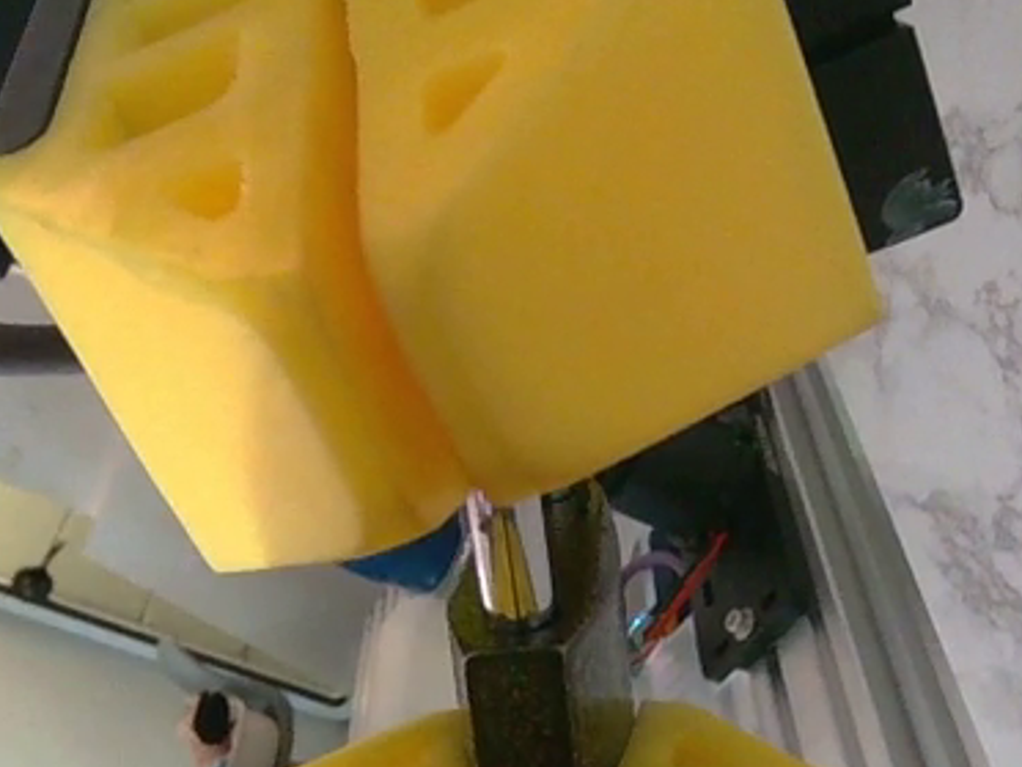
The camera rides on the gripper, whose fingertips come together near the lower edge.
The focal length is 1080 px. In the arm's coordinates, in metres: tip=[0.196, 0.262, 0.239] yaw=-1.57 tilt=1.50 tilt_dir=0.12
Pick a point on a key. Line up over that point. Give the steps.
Key: pixel (512, 562)
Where the gripper would land: right of the image
Gap right in the image: about 0.022 m, after correcting for the viewing angle (in raw pixels, the point is left of the landing spot)
Gap up in the image: about -0.004 m
Image right, in the arm's axes = (cos(yaw), sin(yaw)) = (cos(-1.57), sin(-1.57)) = (0.001, -1.000)
Image up, in the arm's axes = (-sin(yaw), cos(yaw)) = (1.000, 0.001)
Move = gap right * image right + gap up * image up = 0.022 * (0.001, -1.000) + (-0.004) * (1.000, 0.001) = (-0.004, -0.022) m
New position = tip + move = (0.196, 0.262) + (-0.004, -0.022) = (0.192, 0.240) m
Distance to move = sqrt((-0.004)^2 + (-0.022)^2) = 0.022 m
Lined up before moving (within 0.02 m)? 0.022 >= 0.02, so no
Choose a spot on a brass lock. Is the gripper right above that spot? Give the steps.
Brass lock: pixel (561, 606)
Where the gripper would land: right of the image
Gap right in the image: about 0.020 m, after correcting for the viewing angle (in raw pixels, the point is left of the landing spot)
Gap up in the image: about -0.003 m
Image right, in the arm's axes = (cos(yaw), sin(yaw)) = (cos(-1.57), sin(-1.57)) = (0.001, -1.000)
Image up, in the arm's axes = (-sin(yaw), cos(yaw)) = (1.000, 0.001)
Move = gap right * image right + gap up * image up = 0.020 * (0.001, -1.000) + (-0.003) * (1.000, 0.001) = (-0.003, -0.020) m
New position = tip + move = (0.196, 0.262) + (-0.003, -0.020) = (0.193, 0.242) m
Distance to move = sqrt((-0.003)^2 + (-0.020)^2) = 0.02022 m
Lined up (within 0.02 m)? 0.02022 >= 0.02, so no
